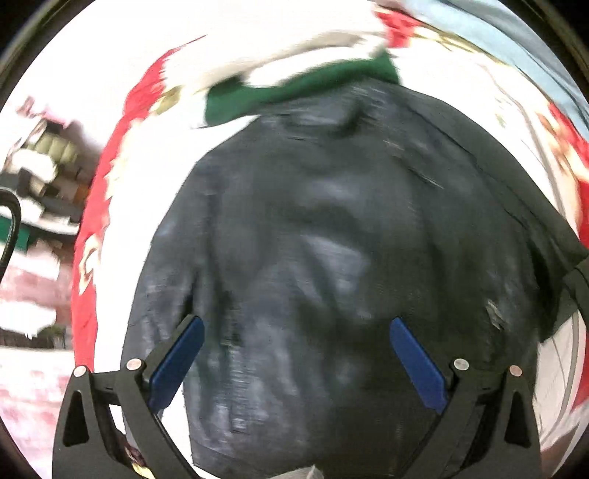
1. Quick one: depth of the black jacket at (353, 258) (centimetres)? Tell me briefly.
Close to 20.2cm.
2. Given 10cm, is the green garment at (295, 92) nearer the camera than that? Reply YES or NO.
NO.
3. closest to cam between pixel (315, 111) and pixel (122, 147)? Tell me briefly.
Closer: pixel (315, 111)
4. Find the depth of pixel (427, 380). Report lengths in centimetres. Tell me briefly.
6.5cm.
